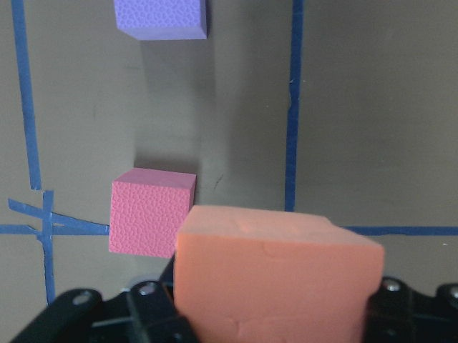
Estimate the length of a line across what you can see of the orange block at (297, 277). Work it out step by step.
True span: about 5.9 cm
Endpoints: (174, 273), (379, 281)
Apparent span = sqrt((379 - 174)^2 + (281 - 273)^2) = 205 px
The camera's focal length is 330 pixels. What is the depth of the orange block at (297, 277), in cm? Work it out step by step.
Depth = focal length * true span / apparent span = 330 * 5.9 / 205 = 9.5 cm
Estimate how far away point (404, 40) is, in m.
0.297
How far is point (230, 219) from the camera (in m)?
0.114
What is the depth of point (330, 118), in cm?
30.9
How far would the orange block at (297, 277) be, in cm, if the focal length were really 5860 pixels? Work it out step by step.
Depth = focal length * true span / apparent span = 5860 * 5.9 / 205 = 168.7 cm
